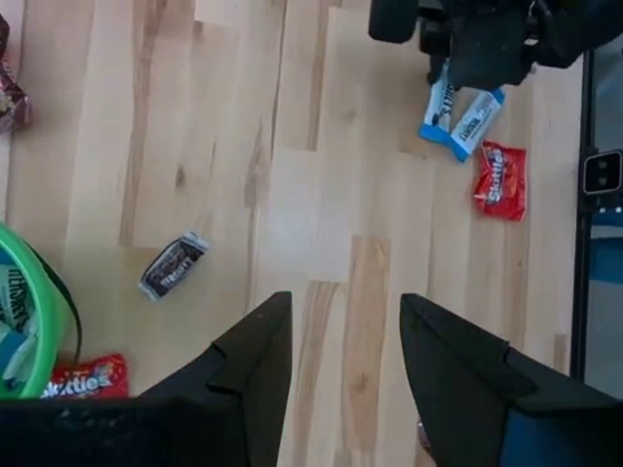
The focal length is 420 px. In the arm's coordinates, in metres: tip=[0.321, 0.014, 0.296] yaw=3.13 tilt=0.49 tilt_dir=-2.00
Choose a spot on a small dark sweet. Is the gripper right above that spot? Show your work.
Small dark sweet: pixel (4, 99)
Going straight down, the gripper lands at: (256, 285)
Gap right in the image ≈ -0.209 m
Gap up in the image ≈ 0.155 m
Image right, in the arm's axes = (cos(yaw), sin(yaw)) = (cos(3.13), sin(3.13)) = (-1.000, 0.012)
Image up, in the arm's axes = (-sin(yaw), cos(yaw)) = (-0.012, -1.000)
Move = gap right × image right + gap up × image up = -0.209 × (-1.000, 0.012) + 0.155 × (-0.012, -1.000) = (0.207, -0.158) m
Target = tip + move = (0.321, 0.014) + (0.207, -0.158) = (0.528, -0.144) m
Distance to move = √(0.207² + (-0.158)²) = 0.260 m
Lined up (within 0.02 m)? 0.260 ≥ 0.02, so no
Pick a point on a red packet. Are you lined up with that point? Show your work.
Red packet: pixel (501, 182)
Going straight down, the gripper lands at: (256, 285)
Gap right in the image ≈ 0.261 m
Gap up in the image ≈ 0.108 m
Image right, in the arm's axes = (cos(yaw), sin(yaw)) = (cos(3.13), sin(3.13)) = (-1.000, 0.012)
Image up, in the arm's axes = (-sin(yaw), cos(yaw)) = (-0.012, -1.000)
Move = gap right × image right + gap up × image up = 0.261 × (-1.000, 0.012) + 0.108 × (-0.012, -1.000) = (-0.262, -0.105) m
Target = tip + move = (0.321, 0.014) + (-0.262, -0.105) = (0.059, -0.091) m
Distance to move = √((-0.262)² + (-0.105)²) = 0.282 m
Lined up (within 0.02 m)? 0.282 ≥ 0.02, so no
